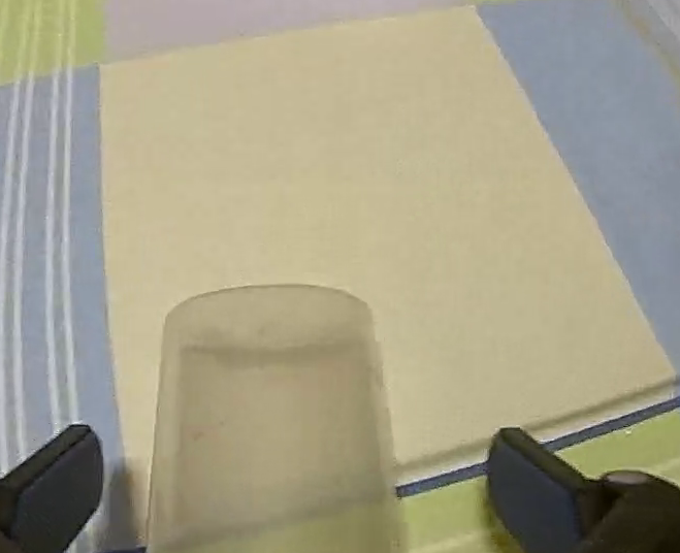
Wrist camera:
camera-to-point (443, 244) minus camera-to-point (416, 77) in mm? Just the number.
-40
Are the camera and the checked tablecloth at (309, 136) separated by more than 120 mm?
yes
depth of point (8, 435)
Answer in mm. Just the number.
178
